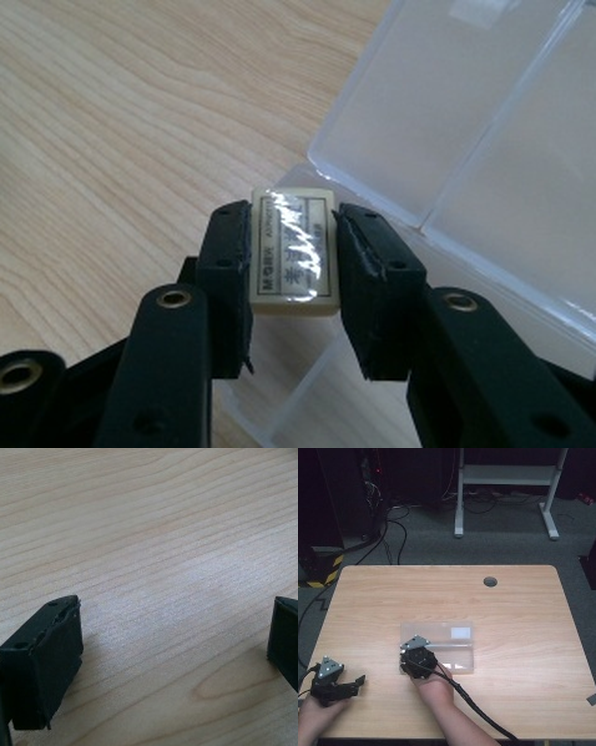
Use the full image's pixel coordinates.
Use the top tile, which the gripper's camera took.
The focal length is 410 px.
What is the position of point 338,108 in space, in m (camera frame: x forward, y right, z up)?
(0.133, 0.013, 0.037)

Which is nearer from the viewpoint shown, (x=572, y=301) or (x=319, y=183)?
(x=572, y=301)

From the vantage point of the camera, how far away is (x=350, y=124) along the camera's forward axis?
13.2 centimetres

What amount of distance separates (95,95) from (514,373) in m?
0.183

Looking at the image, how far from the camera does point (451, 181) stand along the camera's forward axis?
4.88 inches

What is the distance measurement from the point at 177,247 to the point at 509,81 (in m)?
0.112

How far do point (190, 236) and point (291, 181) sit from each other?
0.043m

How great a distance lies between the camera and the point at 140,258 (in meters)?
0.134

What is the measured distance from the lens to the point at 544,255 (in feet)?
0.391

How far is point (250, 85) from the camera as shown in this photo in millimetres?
181

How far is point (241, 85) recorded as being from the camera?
181 mm

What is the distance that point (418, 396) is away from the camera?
0.075m

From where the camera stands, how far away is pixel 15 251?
0.132 meters

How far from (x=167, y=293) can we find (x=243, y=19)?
0.180 m

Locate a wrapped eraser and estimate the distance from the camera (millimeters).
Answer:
(293, 247), 97 millimeters

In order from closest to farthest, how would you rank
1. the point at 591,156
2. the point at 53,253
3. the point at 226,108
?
the point at 591,156 → the point at 53,253 → the point at 226,108

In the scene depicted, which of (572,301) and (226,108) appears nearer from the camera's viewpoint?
(572,301)

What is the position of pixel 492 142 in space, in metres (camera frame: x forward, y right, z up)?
(0.119, 0.054, 0.023)
